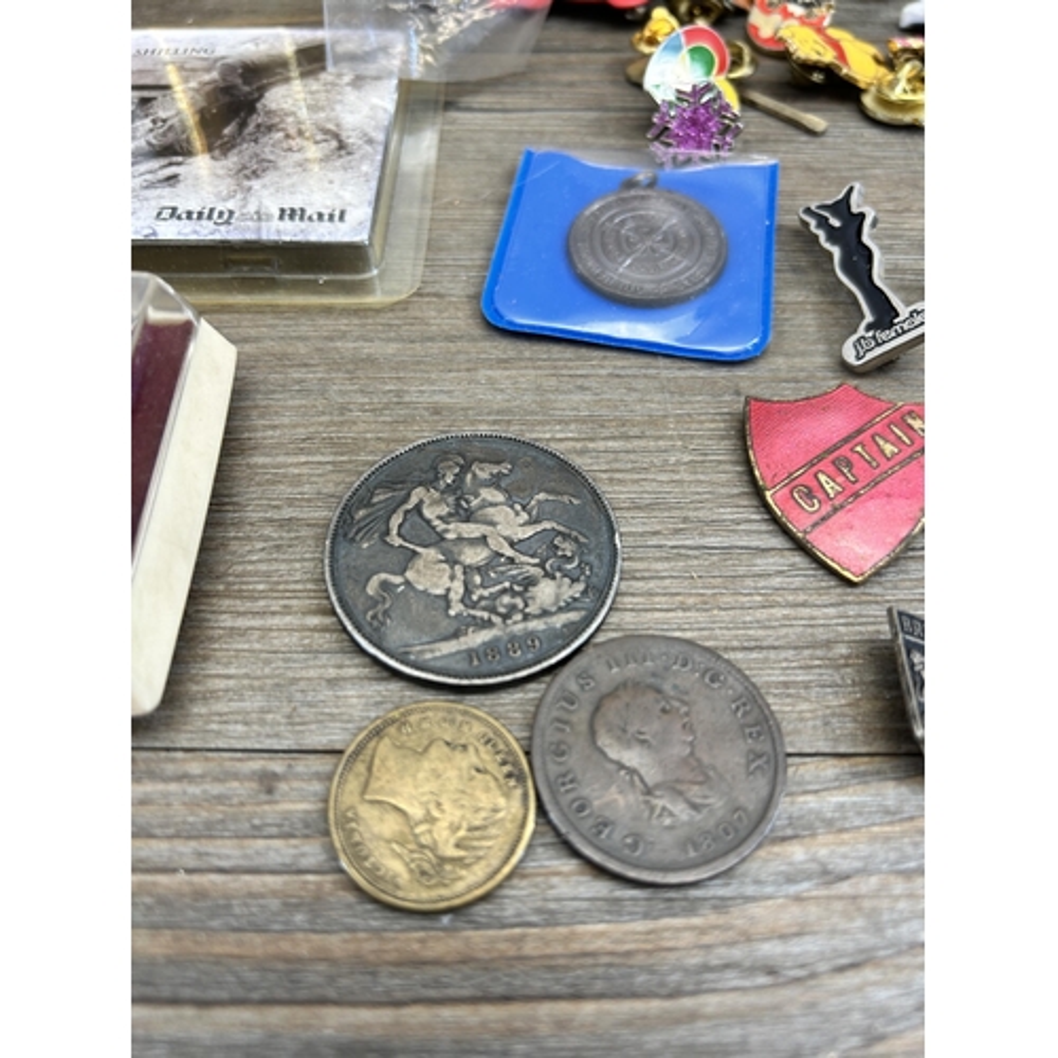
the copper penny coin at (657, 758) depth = 18.1cm
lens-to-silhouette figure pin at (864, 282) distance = 22.2cm
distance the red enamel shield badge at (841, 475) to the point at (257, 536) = 8.0cm
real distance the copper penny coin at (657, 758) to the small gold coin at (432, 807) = 2.8cm
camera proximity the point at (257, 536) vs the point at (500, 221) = The point at (257, 536)
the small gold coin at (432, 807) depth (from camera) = 17.8cm
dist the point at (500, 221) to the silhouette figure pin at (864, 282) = 5.7cm
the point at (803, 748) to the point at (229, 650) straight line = 7.4cm
